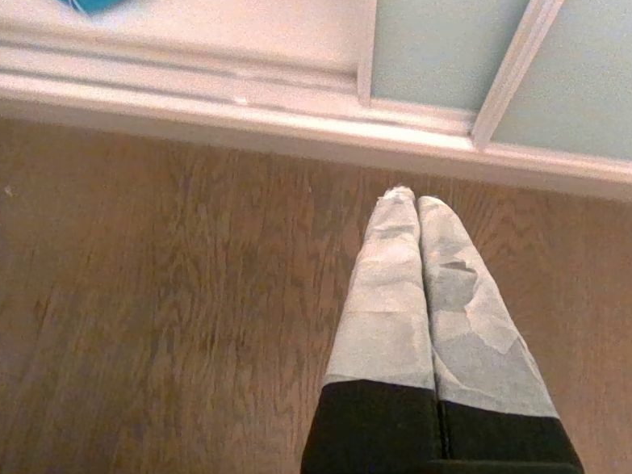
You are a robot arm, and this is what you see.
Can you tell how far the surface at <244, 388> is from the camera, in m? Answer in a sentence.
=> The camera is 0.637 m from the surface at <244, 388>.
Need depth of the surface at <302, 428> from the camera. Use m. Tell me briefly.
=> Estimated at 0.620 m.
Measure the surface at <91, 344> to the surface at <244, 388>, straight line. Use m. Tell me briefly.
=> roughly 0.195 m
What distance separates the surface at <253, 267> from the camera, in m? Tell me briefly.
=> Around 0.681 m.
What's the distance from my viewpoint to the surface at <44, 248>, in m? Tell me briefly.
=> 0.699 m, roughly.
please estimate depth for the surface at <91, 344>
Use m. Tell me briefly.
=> Estimated at 0.661 m.
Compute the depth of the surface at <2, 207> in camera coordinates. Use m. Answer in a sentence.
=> That's 0.719 m.
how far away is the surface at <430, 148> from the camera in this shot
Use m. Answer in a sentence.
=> It's 0.656 m away.
